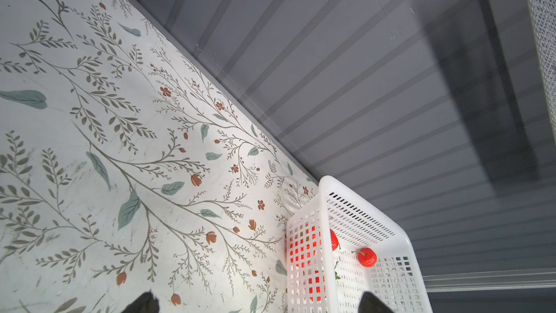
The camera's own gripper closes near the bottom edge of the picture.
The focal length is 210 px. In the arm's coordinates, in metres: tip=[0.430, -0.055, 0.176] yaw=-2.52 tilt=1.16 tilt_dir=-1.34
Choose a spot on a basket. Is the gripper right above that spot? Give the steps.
Basket: at (322, 223)
Spot straight below the gripper: (146, 312)
Error right in the image ≈ 0.152 m
Error up in the image ≈ 0.089 m
Image right, in the arm's axes = (cos(yaw), sin(yaw)) = (cos(-2.52), sin(-2.52)) = (-0.813, -0.582)
Image up, in the arm's axes = (-sin(yaw), cos(yaw)) = (0.582, -0.813)
Move = error right · image right + error up · image up = 0.152 · (-0.813, -0.582) + 0.089 · (0.582, -0.813) = (-0.072, -0.161) m
Target = tip + move = (0.430, -0.055) + (-0.072, -0.161) = (0.358, -0.216) m
Length of the move = √((-0.072)² + (-0.161)²) = 0.176 m
Lined up (within 0.02 m)? 0.176 ≥ 0.02, so no
